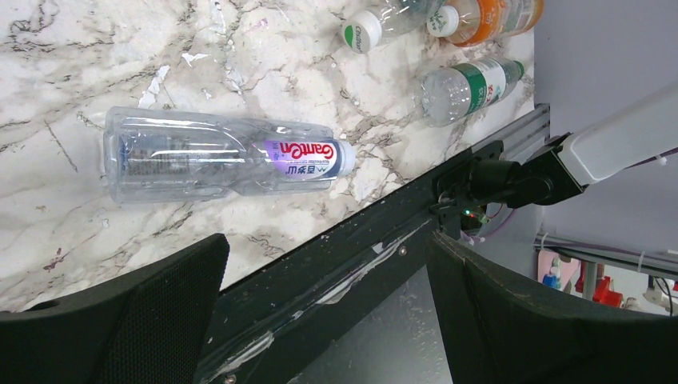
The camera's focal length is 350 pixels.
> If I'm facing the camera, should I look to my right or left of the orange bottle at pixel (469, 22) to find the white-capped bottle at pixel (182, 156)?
Right
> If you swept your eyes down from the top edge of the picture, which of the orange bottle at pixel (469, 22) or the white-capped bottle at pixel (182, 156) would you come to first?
The orange bottle
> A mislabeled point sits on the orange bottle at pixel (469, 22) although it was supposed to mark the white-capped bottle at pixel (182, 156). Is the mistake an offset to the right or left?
Right
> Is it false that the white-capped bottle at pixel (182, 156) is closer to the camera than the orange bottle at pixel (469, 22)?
No
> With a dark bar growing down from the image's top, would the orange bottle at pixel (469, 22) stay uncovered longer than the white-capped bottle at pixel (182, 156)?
No
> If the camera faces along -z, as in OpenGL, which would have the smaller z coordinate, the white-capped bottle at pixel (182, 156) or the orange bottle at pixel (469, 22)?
The orange bottle
